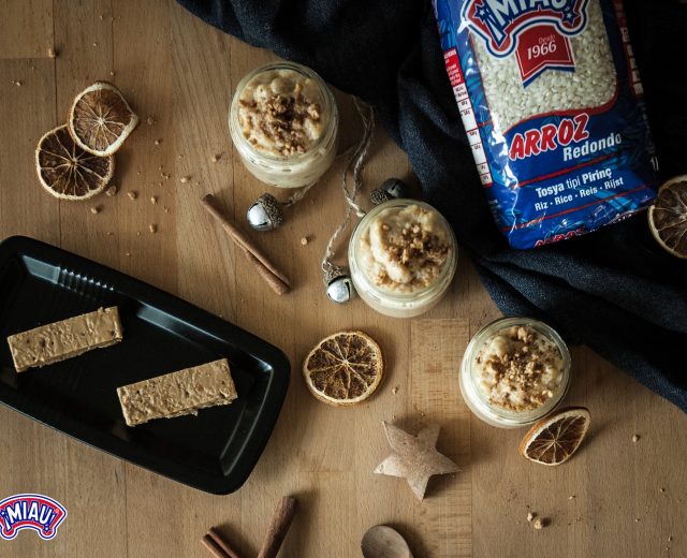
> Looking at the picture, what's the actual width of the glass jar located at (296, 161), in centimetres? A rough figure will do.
7 centimetres wide.
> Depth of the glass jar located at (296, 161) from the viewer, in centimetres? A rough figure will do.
Somewhere near 73 centimetres.
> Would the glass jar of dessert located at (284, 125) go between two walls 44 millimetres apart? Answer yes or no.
No
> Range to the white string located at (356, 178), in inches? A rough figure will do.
Looks like 31 inches.
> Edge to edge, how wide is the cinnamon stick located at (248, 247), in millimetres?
Around 9 millimetres across.
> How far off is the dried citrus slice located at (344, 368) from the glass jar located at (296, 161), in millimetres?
151 millimetres or so.
